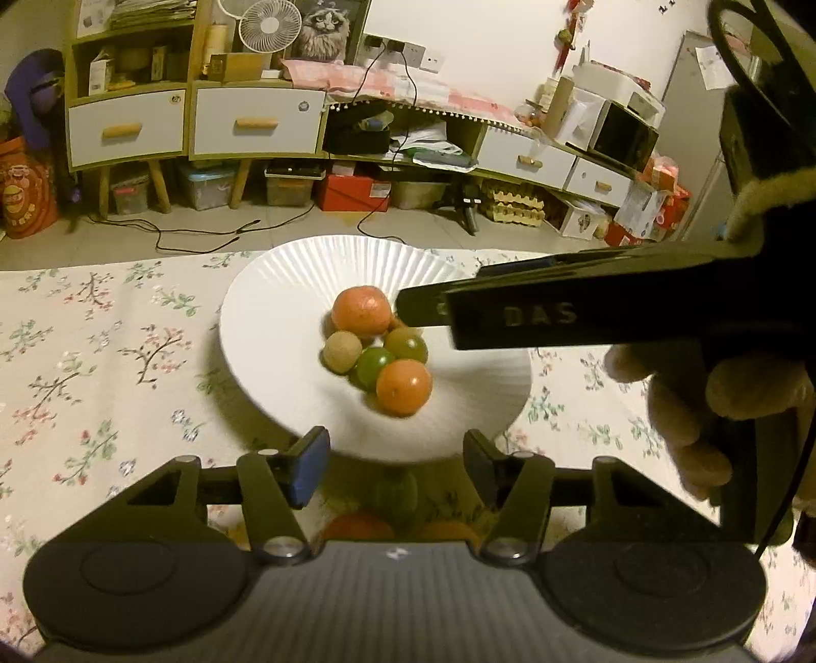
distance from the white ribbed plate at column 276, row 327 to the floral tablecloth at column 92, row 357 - 14 cm.
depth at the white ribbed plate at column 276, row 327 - 24 cm.
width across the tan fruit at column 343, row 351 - 2 cm.
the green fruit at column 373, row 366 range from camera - 24 cm.
